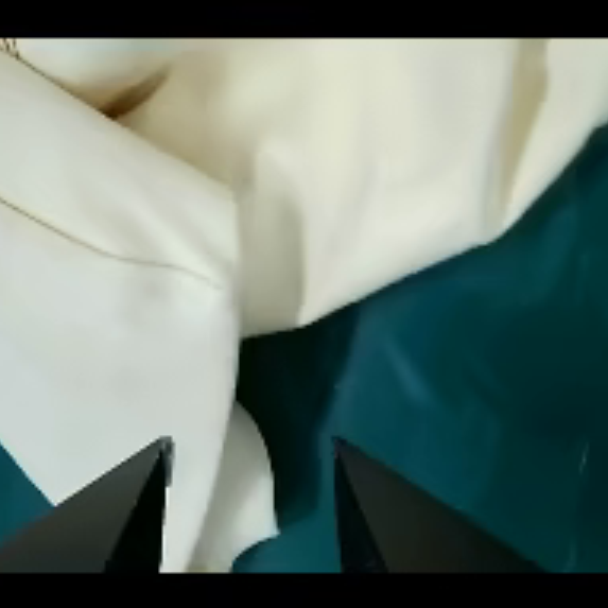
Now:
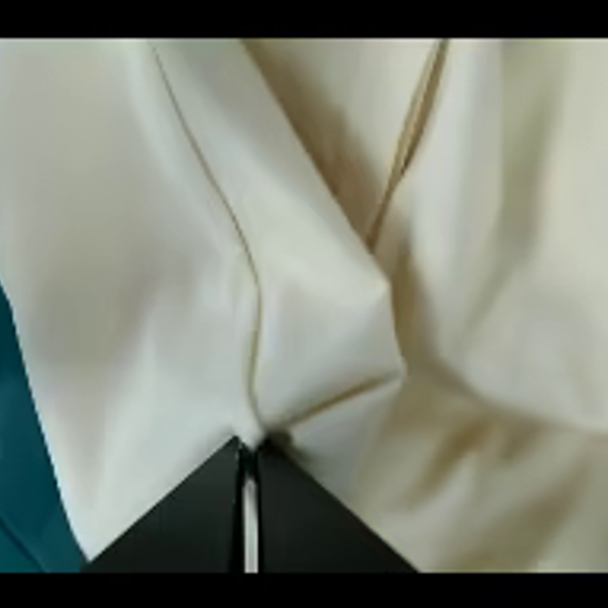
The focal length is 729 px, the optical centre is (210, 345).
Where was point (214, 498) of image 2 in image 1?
on the gripper
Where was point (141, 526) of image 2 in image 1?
on the gripper
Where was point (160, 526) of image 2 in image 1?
on the gripper
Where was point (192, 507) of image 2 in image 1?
on the gripper
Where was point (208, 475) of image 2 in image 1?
on the gripper
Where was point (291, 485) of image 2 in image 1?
on the gripper
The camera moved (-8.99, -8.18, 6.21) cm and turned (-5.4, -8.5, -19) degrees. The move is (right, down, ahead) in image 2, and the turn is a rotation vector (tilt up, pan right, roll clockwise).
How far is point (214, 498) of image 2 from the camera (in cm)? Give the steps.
Match in image 1: it moves with the camera, so can't triangulate
Estimated depth ≈ 13.1 cm
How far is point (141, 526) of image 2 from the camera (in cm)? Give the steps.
Match in image 1: it moves with the camera, so can't triangulate
Estimated depth ≈ 11.9 cm
